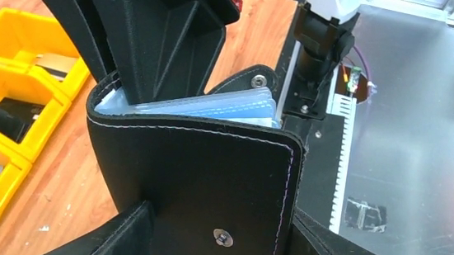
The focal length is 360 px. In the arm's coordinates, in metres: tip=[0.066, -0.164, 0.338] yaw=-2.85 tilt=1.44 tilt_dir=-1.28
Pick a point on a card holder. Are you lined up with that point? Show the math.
Card holder: pixel (212, 168)
Going straight down, the gripper lands at: (209, 204)
Error right in the picture ≈ 0.001 m
Error up in the picture ≈ -0.009 m (measured parallel to the ground, though from here the point appears above the landing spot)
Picture right, in the arm's axes = (cos(yaw), sin(yaw)) = (cos(-2.85), sin(-2.85)) = (-0.958, -0.287)
Picture up, in the arm's axes = (-sin(yaw), cos(yaw)) = (0.287, -0.958)
Move = error right × picture right + error up × picture up = 0.001 × (-0.958, -0.287) + (-0.009) × (0.287, -0.958) = (-0.004, 0.008) m
New position = tip + move = (0.066, -0.164) + (-0.004, 0.008) = (0.062, -0.156) m
Length of the move = √((-0.004)² + 0.008²) = 0.009 m
Lined up (within 0.02 m)? 0.009 < 0.02, so yes
